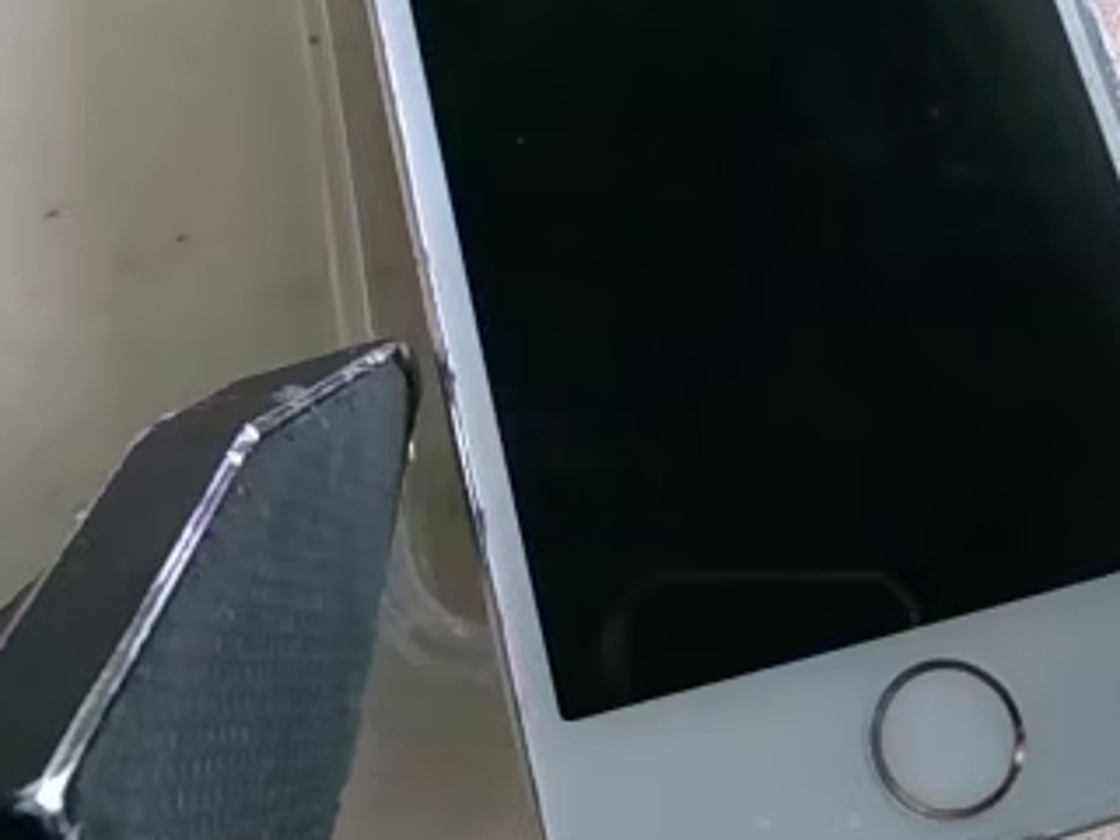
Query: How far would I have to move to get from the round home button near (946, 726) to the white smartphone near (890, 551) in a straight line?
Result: about 1.3 centimeters
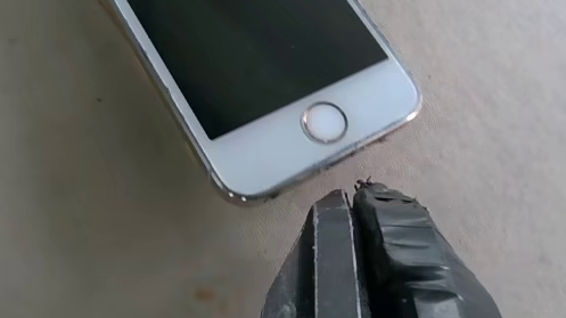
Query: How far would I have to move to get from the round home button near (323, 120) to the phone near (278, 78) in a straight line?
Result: about 1.5 centimeters
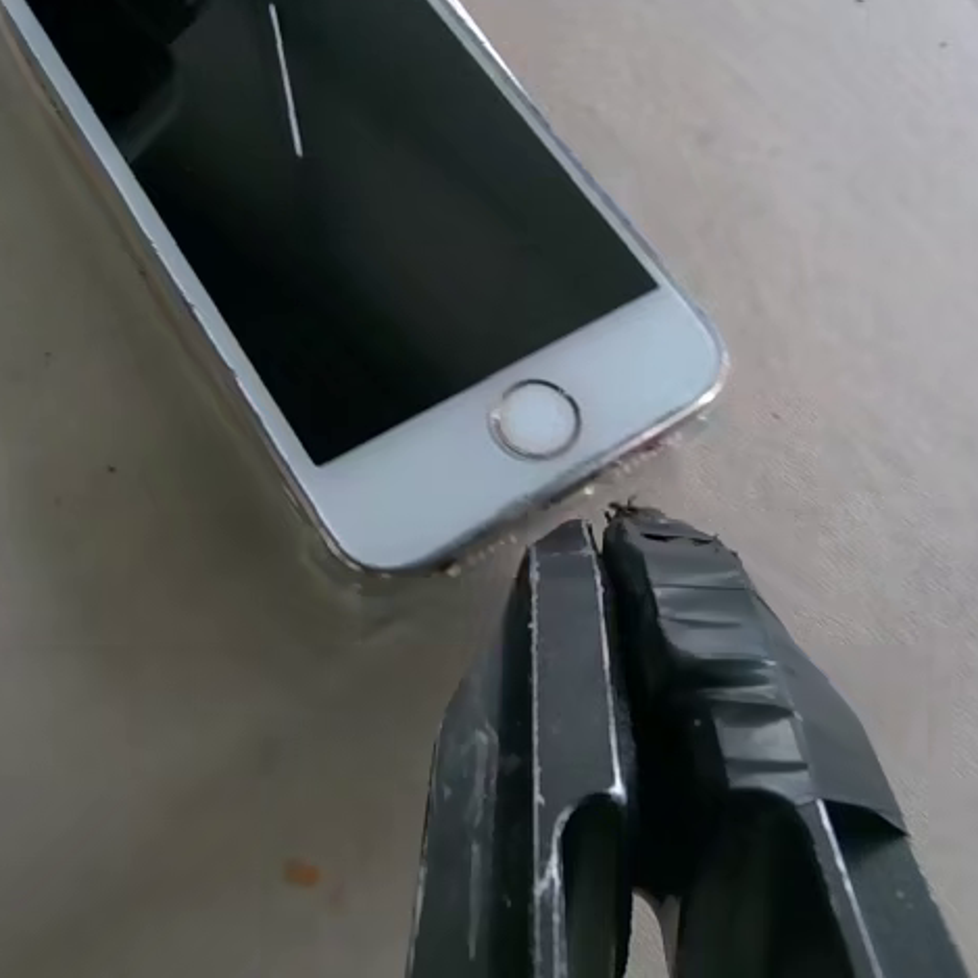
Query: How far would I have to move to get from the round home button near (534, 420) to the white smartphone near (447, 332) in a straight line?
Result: about 1.6 centimeters
